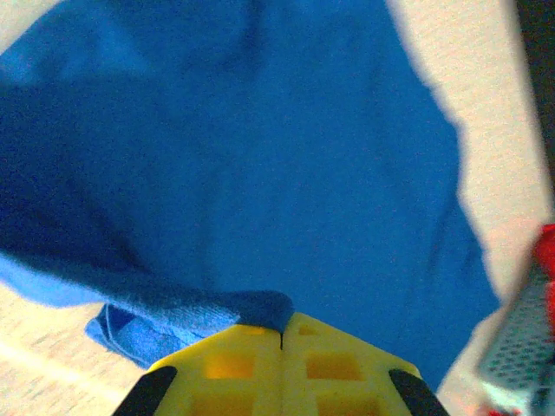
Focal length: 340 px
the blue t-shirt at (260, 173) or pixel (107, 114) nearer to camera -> Pixel (107, 114).
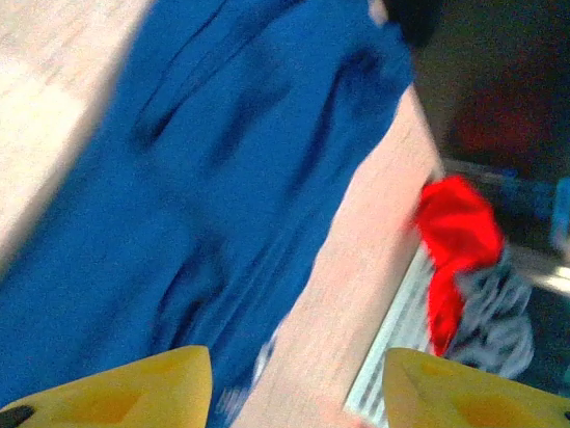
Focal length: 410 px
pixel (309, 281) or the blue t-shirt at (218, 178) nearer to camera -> The blue t-shirt at (218, 178).
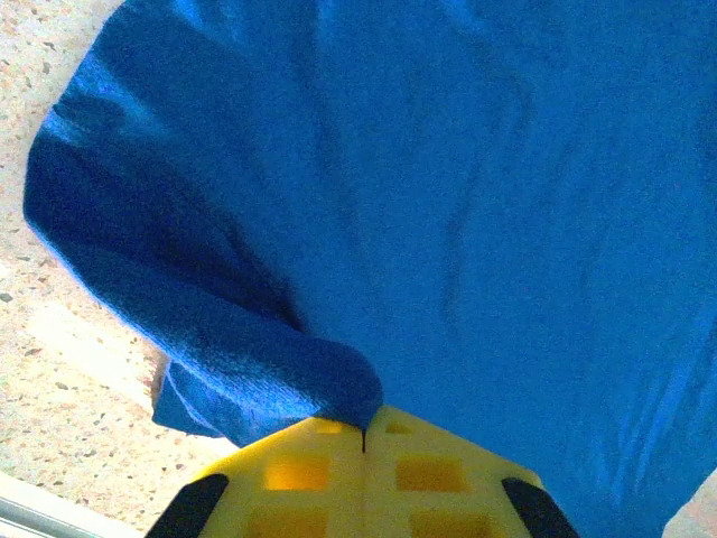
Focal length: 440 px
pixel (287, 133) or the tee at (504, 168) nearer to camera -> Pixel (287, 133).
